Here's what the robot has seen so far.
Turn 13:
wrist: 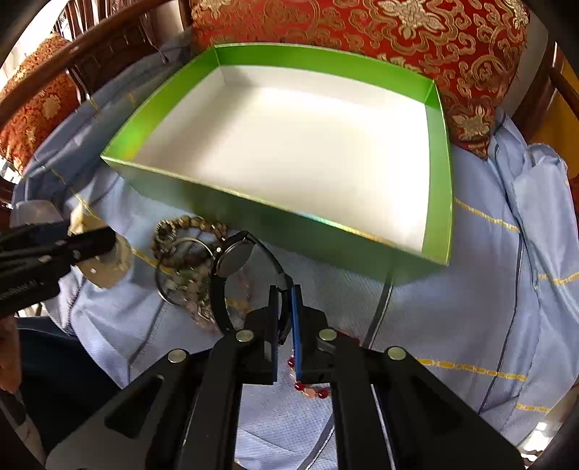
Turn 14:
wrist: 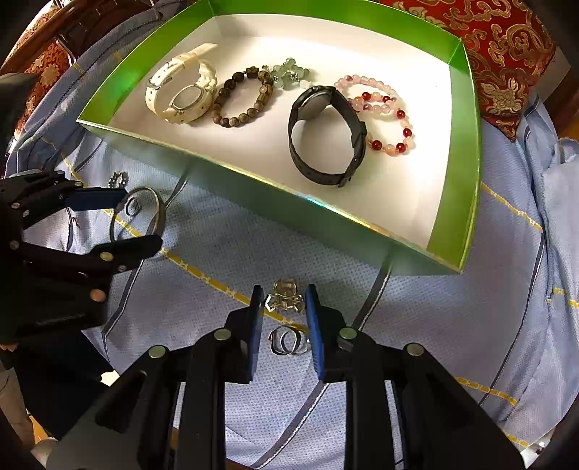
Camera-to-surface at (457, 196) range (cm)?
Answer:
8
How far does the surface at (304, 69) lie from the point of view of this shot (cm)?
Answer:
16
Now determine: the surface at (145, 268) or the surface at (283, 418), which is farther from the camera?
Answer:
surface at (145, 268)
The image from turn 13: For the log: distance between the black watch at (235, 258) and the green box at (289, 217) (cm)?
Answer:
5
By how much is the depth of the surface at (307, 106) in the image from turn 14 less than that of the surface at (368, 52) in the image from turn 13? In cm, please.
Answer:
2
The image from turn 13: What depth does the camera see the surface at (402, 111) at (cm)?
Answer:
21
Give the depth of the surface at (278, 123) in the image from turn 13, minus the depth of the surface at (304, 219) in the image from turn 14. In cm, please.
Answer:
13
